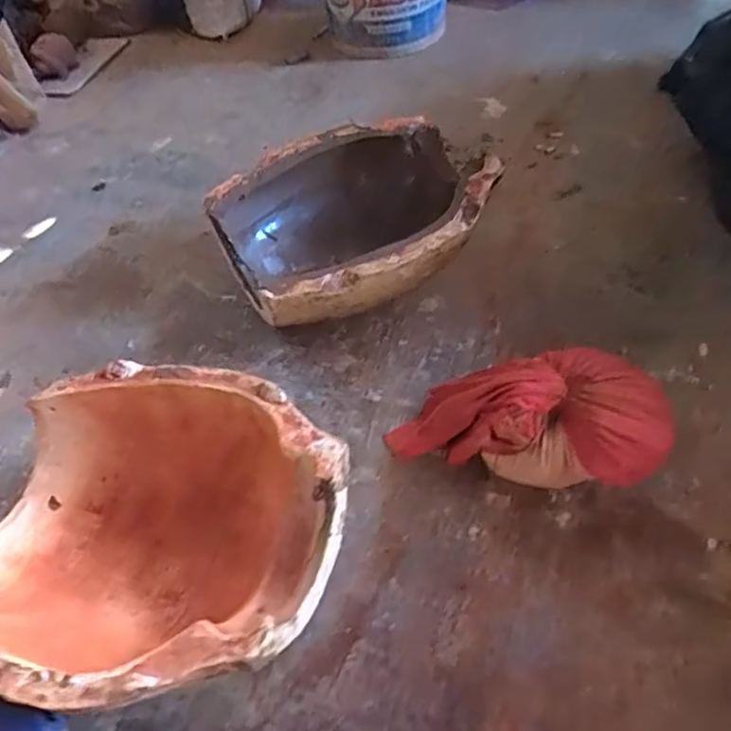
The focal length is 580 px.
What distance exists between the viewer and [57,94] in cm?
128.7

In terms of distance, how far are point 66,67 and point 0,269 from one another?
0.651 metres

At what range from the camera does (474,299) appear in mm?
941

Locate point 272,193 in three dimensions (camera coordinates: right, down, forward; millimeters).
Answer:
(-125, -230, 783)

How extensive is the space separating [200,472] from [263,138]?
71.5 cm

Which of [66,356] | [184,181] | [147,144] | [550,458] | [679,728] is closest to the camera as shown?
[679,728]

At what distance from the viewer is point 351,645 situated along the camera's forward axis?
529 millimetres

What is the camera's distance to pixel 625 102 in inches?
38.05

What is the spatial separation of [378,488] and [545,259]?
45.9cm

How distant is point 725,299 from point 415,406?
39.9cm

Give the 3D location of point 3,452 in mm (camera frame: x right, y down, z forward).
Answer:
(-429, 103, 693)

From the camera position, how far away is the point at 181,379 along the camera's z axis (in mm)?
577

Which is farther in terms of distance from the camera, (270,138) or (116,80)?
(116,80)

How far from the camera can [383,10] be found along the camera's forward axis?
117.9 centimetres

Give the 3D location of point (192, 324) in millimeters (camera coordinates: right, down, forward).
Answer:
(-241, -57, 814)

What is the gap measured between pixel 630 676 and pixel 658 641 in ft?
0.137

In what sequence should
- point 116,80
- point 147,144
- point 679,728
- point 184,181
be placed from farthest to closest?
point 116,80 → point 147,144 → point 184,181 → point 679,728

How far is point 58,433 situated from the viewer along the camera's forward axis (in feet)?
1.981

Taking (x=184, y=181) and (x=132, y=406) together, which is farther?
(x=184, y=181)

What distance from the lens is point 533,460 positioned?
0.574 meters

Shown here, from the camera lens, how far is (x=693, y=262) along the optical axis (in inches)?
29.80

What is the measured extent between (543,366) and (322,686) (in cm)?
35.2
